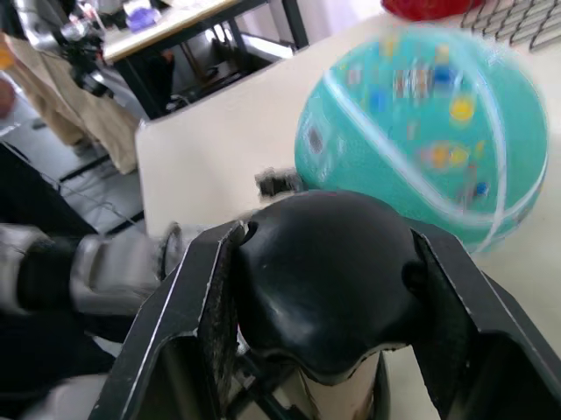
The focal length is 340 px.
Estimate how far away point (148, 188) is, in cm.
53.9
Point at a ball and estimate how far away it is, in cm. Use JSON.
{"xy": [425, 122], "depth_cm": 17.6}
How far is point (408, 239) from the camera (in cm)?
7.4
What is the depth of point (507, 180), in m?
0.180
